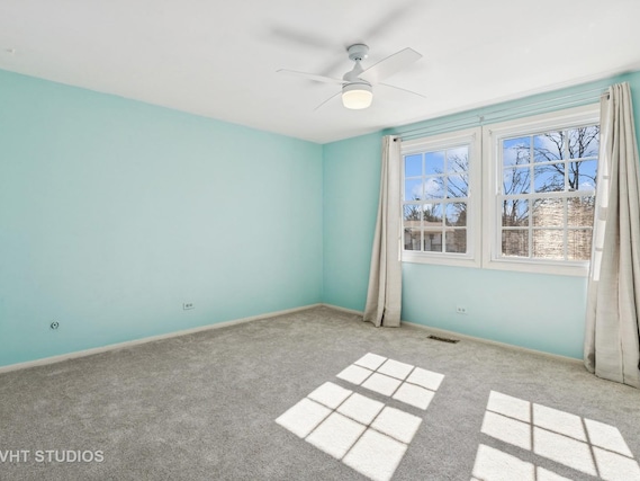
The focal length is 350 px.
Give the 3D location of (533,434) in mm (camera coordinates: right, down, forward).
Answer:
(1276, 1160, 2156)

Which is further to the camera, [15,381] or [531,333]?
[531,333]

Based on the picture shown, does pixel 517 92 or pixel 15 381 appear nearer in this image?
pixel 15 381

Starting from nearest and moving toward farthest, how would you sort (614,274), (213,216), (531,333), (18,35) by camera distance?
(18,35) → (614,274) → (531,333) → (213,216)

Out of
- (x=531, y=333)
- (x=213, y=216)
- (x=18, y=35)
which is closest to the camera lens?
(x=18, y=35)

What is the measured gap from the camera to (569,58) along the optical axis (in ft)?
9.08

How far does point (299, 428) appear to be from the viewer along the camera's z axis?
214 centimetres

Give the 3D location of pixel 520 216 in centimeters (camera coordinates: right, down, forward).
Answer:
(209, -25, 376)

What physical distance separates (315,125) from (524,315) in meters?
3.17

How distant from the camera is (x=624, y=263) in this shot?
292cm

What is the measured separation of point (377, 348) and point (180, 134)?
318 cm

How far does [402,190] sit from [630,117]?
2186mm

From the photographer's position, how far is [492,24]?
229 centimetres

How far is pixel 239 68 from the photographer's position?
9.24 feet

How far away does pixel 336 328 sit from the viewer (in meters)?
4.30

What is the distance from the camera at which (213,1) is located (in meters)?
2.00

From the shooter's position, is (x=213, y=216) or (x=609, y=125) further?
(x=213, y=216)

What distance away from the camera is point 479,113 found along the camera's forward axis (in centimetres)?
387

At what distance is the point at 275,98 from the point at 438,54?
62.0 inches

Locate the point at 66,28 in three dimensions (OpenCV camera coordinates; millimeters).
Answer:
(-1677, -1400, 2230)

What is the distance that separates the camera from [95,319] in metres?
3.30

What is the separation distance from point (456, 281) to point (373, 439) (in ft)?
8.20

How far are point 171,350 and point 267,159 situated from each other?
2699 mm
